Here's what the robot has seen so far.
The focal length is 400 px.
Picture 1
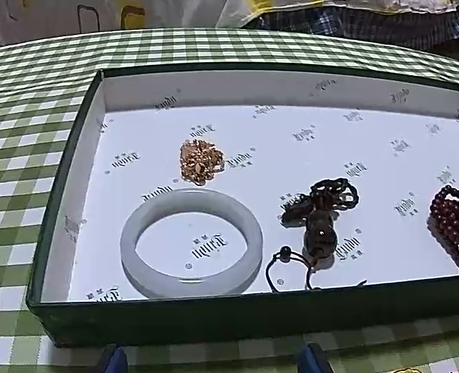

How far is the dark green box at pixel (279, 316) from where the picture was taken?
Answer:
14.6 centimetres
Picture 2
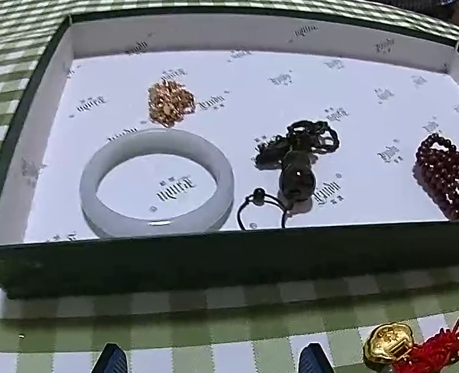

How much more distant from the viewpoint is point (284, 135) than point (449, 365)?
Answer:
8.8 centimetres
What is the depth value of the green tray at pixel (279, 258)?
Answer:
13.8 centimetres
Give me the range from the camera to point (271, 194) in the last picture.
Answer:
18.5 centimetres
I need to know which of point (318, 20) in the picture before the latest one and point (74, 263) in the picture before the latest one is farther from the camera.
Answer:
Point (318, 20) in the picture before the latest one
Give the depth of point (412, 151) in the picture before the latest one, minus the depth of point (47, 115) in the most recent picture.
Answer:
7.5 centimetres
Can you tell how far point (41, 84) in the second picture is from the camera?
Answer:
19.7 centimetres
